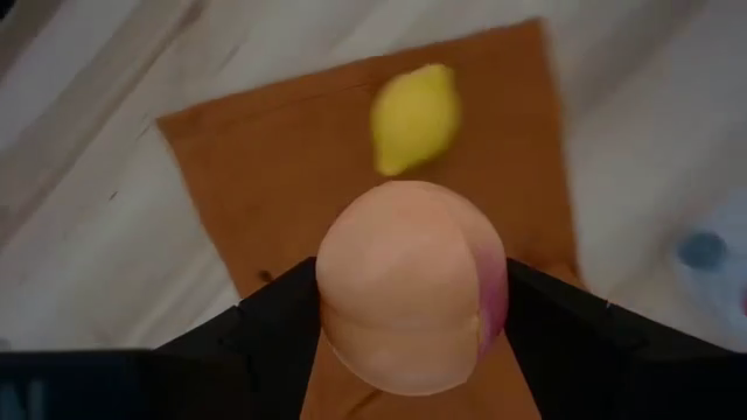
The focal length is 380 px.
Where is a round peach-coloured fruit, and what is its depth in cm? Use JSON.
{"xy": [411, 286], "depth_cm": 8.1}
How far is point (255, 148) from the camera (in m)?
0.217
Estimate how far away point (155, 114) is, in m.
0.211
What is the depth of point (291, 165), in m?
0.222
